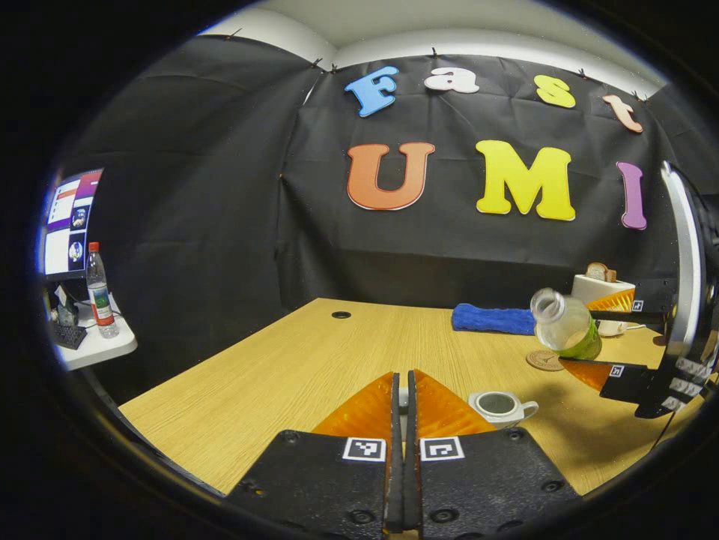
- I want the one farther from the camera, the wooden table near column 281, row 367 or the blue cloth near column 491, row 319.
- The blue cloth, by depth.
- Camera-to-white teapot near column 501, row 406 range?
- Estimated at 16.7 centimetres.
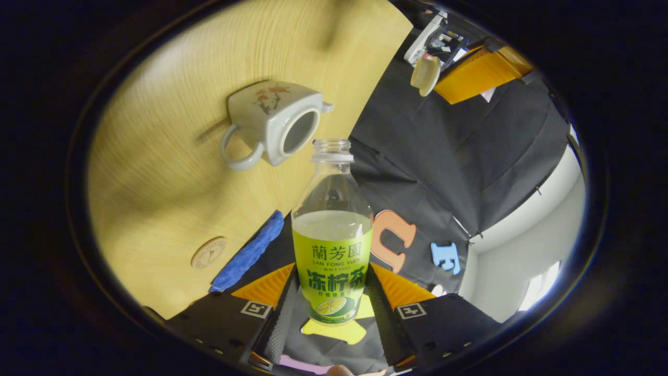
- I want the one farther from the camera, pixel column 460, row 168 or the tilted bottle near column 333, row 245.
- Pixel column 460, row 168, by depth.
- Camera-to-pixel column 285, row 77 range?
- Estimated at 14.3 centimetres.
